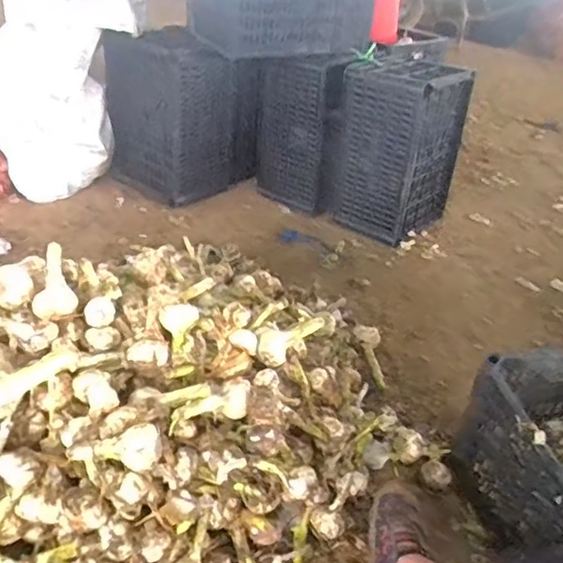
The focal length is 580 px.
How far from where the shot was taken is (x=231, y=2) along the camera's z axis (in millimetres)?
1407

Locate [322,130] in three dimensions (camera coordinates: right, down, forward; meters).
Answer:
(0.115, -0.423, 1.639)

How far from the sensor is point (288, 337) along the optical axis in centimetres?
92.0

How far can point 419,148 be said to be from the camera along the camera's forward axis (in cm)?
151.4

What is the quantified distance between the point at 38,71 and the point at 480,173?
150.1cm

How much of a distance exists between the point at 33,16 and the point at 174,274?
793 mm

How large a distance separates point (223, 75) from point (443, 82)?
0.58 m

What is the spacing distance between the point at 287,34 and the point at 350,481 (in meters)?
1.13

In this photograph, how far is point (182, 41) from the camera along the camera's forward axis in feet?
5.07

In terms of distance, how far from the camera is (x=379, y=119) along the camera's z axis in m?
1.53

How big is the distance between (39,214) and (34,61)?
0.41m

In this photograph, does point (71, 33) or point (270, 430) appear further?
point (71, 33)

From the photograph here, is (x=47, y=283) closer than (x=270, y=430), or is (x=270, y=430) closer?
(x=270, y=430)

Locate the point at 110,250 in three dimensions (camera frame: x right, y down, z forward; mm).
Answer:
(-450, -82, 1535)

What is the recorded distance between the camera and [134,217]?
1621 mm

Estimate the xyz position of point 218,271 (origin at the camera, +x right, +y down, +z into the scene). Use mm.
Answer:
(-140, -22, 1295)

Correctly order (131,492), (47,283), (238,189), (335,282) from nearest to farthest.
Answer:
(131,492), (47,283), (335,282), (238,189)

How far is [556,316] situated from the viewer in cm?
152.7

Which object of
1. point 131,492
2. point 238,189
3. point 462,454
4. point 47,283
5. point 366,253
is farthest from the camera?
point 238,189

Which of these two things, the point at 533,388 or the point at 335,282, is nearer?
the point at 533,388

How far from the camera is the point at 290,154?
5.692 feet

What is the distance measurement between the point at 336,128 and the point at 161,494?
114.3 centimetres

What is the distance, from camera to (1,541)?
719 mm
